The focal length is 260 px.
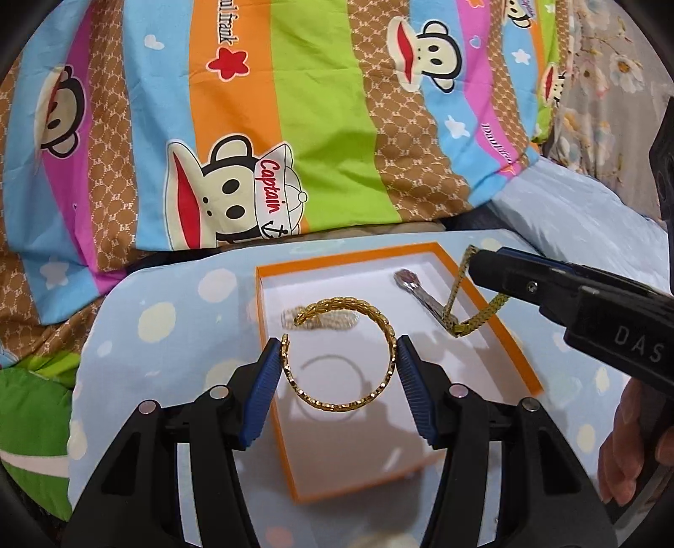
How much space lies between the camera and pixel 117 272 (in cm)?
31.4

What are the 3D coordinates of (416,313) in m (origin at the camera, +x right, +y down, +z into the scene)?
(0.080, 0.040, 0.250)

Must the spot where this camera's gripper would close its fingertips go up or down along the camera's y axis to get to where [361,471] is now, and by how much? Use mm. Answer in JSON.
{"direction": "down", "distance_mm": 104}

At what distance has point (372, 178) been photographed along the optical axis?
0.399 m

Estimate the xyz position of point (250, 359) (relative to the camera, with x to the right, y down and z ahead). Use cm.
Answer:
(-7.4, 7.4, 20.6)

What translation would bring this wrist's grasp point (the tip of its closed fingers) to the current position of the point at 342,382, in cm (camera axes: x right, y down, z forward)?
(0.5, 5.2, 6.5)

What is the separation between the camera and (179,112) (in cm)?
25.7

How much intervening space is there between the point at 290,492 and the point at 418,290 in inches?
8.78

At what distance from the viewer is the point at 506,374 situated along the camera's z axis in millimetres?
193

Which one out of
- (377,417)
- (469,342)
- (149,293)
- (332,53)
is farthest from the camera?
(332,53)

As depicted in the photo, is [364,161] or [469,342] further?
[364,161]

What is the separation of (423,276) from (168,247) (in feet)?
1.143

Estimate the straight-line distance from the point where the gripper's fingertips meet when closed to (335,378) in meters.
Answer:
0.083

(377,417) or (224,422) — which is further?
(377,417)

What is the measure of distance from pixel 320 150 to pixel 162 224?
261 mm

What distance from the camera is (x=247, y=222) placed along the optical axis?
0.335 metres

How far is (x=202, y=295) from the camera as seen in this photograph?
0.834 feet

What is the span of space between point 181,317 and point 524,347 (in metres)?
0.361

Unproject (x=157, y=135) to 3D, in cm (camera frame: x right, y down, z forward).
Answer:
(-25.0, -19.3, 25.9)

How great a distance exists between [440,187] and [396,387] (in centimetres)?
32.6

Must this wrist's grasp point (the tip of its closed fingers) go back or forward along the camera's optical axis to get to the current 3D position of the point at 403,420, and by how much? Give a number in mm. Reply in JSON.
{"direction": "forward", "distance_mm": 41}

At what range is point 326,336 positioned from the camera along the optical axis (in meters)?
0.227

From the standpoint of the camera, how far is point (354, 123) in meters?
0.357

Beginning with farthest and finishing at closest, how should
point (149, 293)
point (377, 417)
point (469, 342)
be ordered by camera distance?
point (149, 293), point (469, 342), point (377, 417)

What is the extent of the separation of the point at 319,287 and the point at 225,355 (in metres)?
0.117

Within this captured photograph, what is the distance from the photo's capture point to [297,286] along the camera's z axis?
0.267 meters

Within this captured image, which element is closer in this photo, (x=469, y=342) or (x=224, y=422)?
(x=224, y=422)
